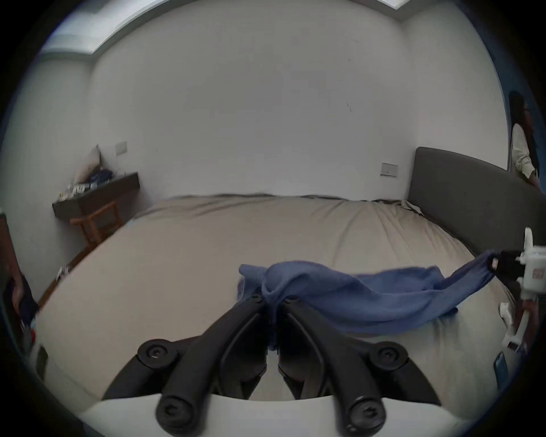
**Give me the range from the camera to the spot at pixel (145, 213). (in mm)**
About 811 mm

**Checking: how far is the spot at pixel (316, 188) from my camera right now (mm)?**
About 1077 mm

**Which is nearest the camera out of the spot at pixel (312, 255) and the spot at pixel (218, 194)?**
The spot at pixel (312, 255)

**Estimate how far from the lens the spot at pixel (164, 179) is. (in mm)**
About 1036 mm

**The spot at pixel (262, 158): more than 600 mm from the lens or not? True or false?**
True

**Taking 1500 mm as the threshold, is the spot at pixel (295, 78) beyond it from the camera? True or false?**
False

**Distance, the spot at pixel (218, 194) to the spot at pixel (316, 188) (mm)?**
About 684 mm

